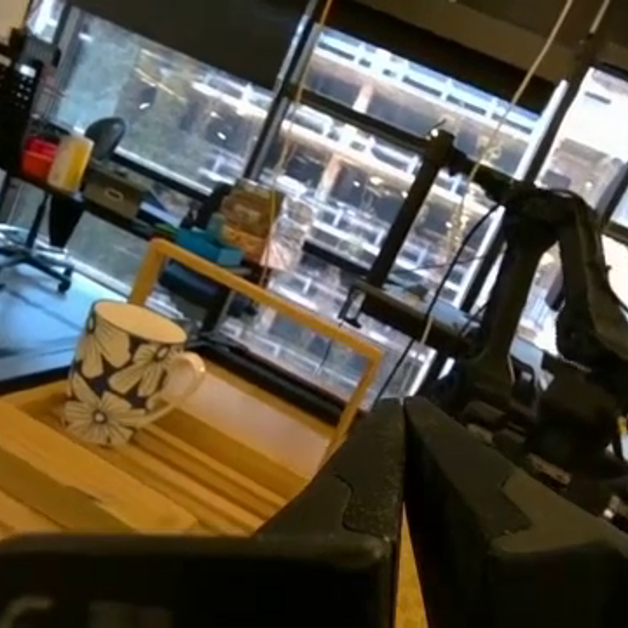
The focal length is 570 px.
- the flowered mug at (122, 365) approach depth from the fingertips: 322 millimeters.
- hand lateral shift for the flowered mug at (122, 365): 193 millimeters to the left.
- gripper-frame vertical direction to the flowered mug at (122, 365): Down.
